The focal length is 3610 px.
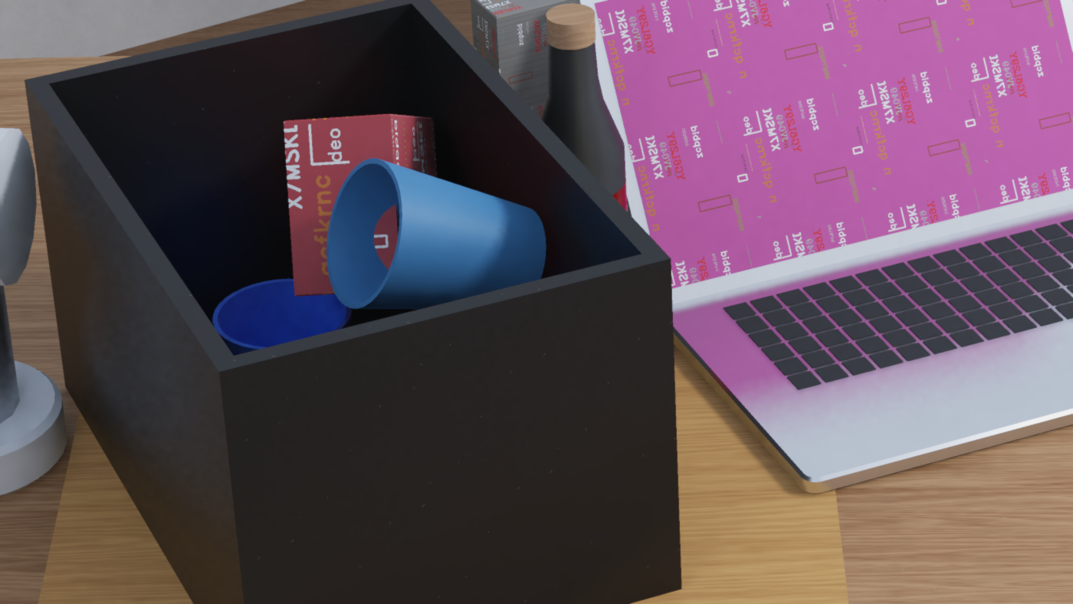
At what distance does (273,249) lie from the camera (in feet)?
7.585

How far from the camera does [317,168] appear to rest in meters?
2.114

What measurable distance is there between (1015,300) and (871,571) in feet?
0.994

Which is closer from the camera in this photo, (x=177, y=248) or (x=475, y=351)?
(x=475, y=351)

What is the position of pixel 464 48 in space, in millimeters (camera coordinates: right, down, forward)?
(-44, -155, 2210)

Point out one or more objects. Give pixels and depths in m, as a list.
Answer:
- cup (431,241): 2.042 m

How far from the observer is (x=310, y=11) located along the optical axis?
477.5 cm

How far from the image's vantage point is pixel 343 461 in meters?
1.953

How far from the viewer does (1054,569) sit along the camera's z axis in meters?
2.087

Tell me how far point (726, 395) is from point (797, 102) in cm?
23.3

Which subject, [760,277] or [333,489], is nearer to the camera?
[333,489]

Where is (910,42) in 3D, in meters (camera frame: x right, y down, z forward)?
(0.248, -0.172, 2.402)

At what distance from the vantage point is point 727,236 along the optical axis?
2356 mm

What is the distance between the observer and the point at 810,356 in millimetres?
2276

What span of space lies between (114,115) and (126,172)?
0.135 feet

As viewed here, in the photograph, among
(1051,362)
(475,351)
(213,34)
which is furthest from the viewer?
(213,34)

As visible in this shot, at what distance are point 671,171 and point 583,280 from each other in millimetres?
398

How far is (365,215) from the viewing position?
6.911 feet
